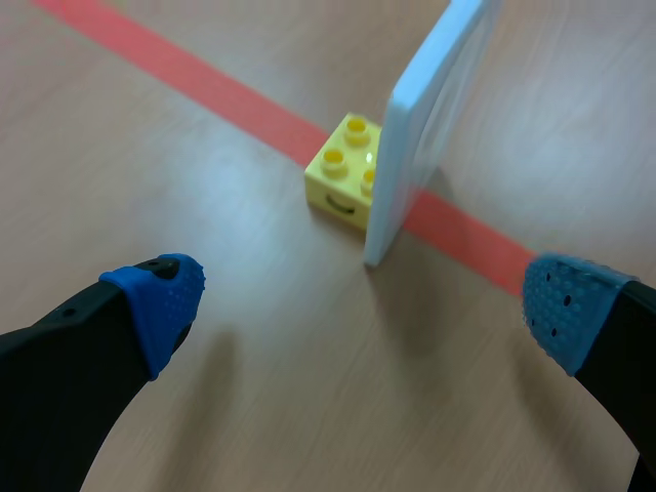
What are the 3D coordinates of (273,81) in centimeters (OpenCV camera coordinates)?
(-2.5, -7.4, 17.3)

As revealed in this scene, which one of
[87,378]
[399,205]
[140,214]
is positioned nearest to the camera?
[87,378]

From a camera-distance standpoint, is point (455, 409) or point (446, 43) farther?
point (455, 409)

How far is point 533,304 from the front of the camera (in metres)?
0.107

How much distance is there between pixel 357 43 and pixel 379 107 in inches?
1.46

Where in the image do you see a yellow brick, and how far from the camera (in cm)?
(342, 174), 13.6 cm

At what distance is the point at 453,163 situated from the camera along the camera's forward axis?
6.36 inches

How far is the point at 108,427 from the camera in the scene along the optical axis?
0.081 m

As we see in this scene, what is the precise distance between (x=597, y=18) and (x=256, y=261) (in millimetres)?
200

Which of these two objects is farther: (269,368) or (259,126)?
(259,126)

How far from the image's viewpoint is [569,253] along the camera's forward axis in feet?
0.489

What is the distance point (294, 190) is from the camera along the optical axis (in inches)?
6.09

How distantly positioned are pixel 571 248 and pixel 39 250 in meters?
0.195

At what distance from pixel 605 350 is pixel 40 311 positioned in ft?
0.541

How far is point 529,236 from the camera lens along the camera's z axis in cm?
15.1

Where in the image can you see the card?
(431, 133)

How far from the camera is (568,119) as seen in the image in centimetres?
17.1

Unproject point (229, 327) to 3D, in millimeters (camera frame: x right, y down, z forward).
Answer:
(-34, 25, 136)

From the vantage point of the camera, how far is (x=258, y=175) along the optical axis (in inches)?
6.16
